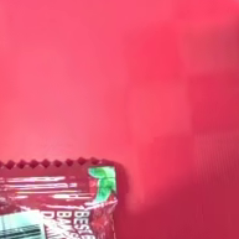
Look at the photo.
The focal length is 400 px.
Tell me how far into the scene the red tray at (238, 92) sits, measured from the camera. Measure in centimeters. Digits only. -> 8.6
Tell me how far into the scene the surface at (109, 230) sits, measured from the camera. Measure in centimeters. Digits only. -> 9.5
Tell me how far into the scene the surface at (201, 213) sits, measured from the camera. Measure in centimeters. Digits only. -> 9.2
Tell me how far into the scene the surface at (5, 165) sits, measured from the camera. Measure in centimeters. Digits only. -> 9.8
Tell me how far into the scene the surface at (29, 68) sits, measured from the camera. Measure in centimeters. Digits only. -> 9.3
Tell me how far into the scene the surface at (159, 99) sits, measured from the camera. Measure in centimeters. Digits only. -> 8.9
